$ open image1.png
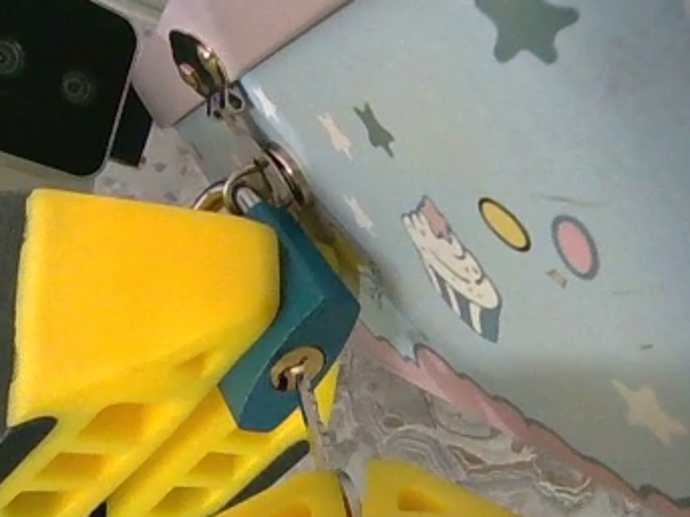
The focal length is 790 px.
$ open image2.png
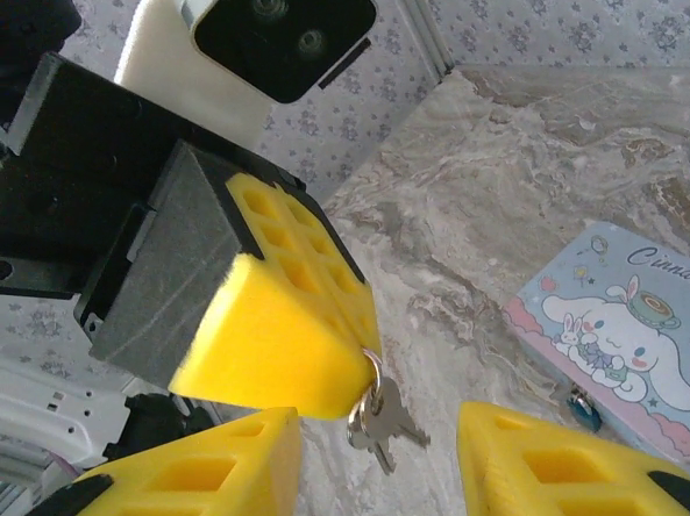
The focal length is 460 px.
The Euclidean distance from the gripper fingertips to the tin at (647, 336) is 0.301 metres.
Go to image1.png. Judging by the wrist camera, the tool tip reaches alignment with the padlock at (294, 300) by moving up.
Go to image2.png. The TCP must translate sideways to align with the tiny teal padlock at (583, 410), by 0.164 metres to the right.
